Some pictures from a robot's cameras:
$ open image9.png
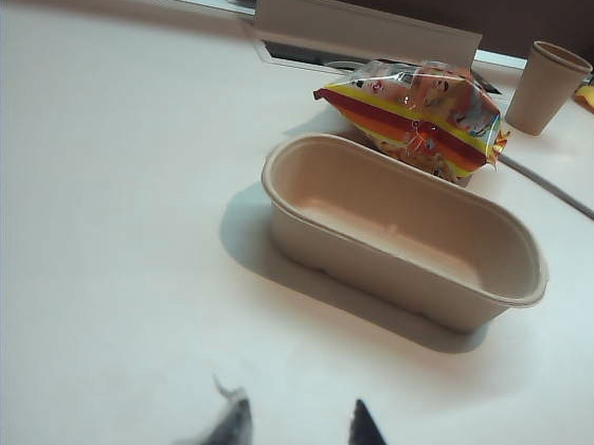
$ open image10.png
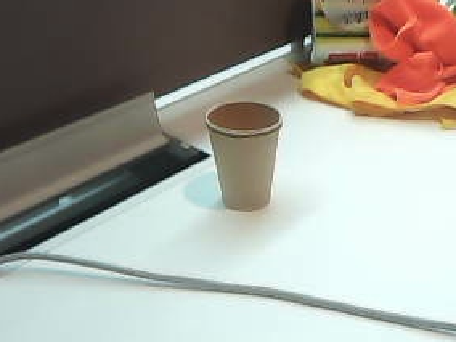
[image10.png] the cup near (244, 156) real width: 6.5 cm
